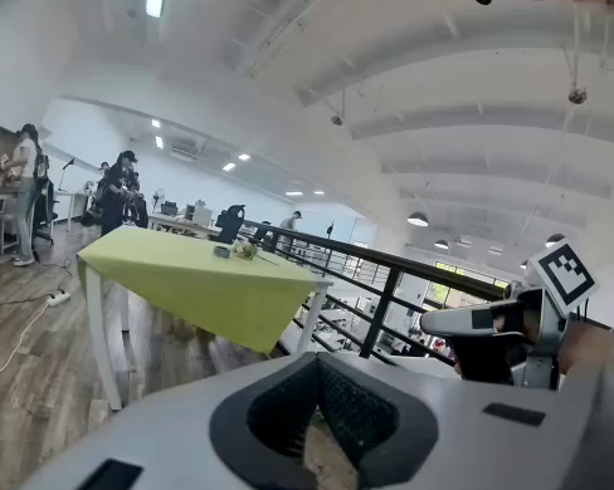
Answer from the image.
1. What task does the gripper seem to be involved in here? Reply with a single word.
Grasping
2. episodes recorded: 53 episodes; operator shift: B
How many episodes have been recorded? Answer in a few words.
53 episodes
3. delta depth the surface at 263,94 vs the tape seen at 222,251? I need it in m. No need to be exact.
Roughly 1.9 m
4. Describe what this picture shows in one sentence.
A gripper with dark jaws is in front of a table covered by a yellow-green cloth, beside a railing in a large white room with people and desks in the background.
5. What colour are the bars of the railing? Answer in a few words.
Black or dark grey
